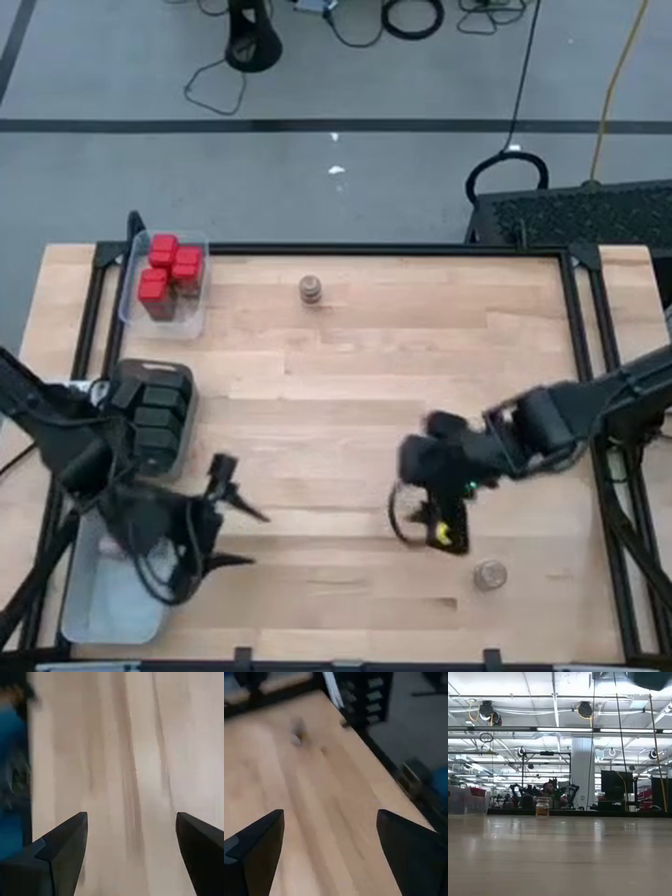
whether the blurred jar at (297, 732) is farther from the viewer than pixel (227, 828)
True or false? True
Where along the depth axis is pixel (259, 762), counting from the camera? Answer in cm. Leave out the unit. 43.4
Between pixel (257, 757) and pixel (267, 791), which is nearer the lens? pixel (267, 791)
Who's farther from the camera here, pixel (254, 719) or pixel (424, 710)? pixel (424, 710)
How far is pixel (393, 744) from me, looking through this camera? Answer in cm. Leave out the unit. 162.8
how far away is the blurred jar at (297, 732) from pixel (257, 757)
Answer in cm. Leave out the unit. 10.8
